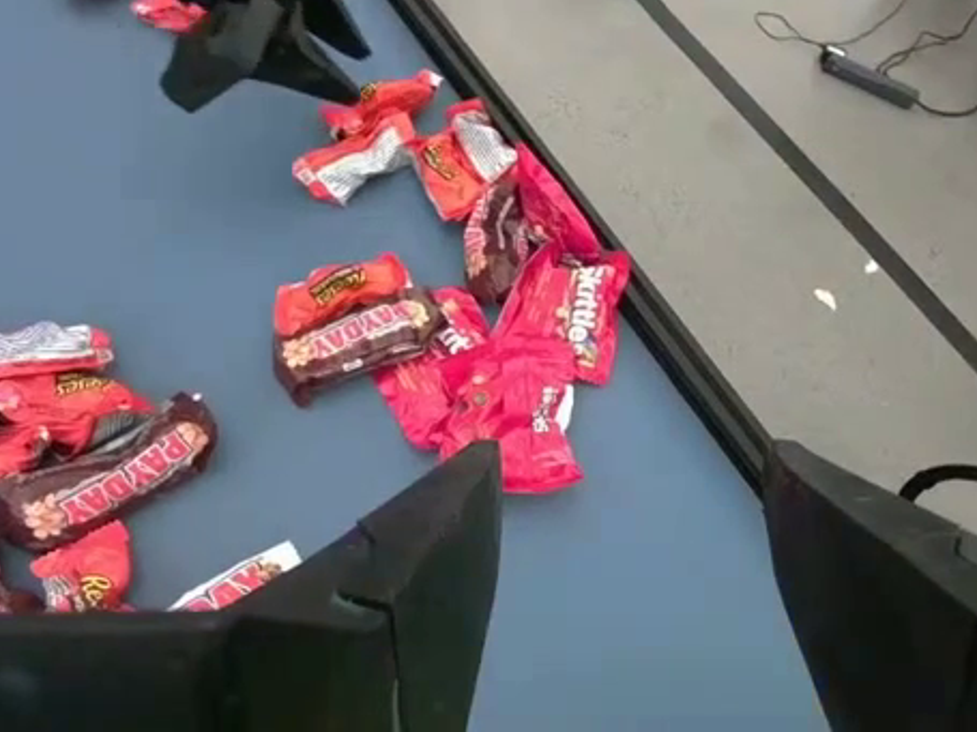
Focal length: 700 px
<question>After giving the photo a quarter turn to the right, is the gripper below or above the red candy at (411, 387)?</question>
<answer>below</answer>
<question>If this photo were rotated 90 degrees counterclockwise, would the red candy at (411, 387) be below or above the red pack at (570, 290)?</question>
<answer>below</answer>
